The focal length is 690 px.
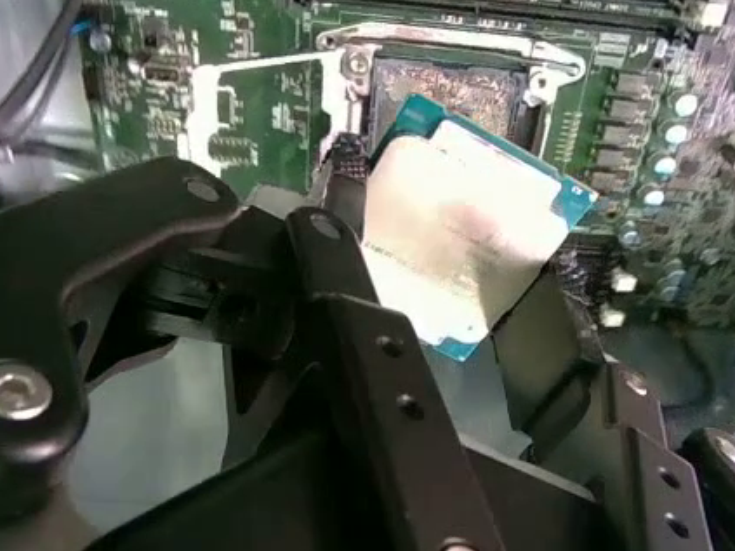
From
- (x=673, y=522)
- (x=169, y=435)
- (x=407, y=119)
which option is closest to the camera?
(x=673, y=522)

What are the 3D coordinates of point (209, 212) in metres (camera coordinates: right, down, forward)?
(-0.023, -0.009, 0.100)

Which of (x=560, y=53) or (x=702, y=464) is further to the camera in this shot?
(x=560, y=53)

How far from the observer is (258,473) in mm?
70

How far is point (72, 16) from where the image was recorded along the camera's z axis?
240 mm

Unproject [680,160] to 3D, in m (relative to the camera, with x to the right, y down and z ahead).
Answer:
(0.130, -0.048, 0.281)

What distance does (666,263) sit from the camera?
1.013 ft

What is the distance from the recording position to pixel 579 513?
0.086 meters

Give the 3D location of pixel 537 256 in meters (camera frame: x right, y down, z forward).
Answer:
(0.037, -0.004, 0.147)

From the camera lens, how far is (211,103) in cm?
23.4

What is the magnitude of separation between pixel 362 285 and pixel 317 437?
0.091 ft

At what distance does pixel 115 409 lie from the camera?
264 millimetres

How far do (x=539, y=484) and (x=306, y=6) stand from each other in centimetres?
21.2

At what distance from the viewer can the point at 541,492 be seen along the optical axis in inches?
3.37

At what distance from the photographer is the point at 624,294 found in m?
0.301

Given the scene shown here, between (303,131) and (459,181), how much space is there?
158 mm

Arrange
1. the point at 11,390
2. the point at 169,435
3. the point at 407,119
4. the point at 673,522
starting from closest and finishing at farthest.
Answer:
1. the point at 11,390
2. the point at 673,522
3. the point at 407,119
4. the point at 169,435

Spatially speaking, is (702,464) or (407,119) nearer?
(702,464)

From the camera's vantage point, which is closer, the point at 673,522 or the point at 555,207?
the point at 673,522

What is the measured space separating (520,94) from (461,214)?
0.142 m

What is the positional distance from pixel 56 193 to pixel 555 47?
8.45 inches

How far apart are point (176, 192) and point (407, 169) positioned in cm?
5.1

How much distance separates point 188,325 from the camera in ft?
0.342
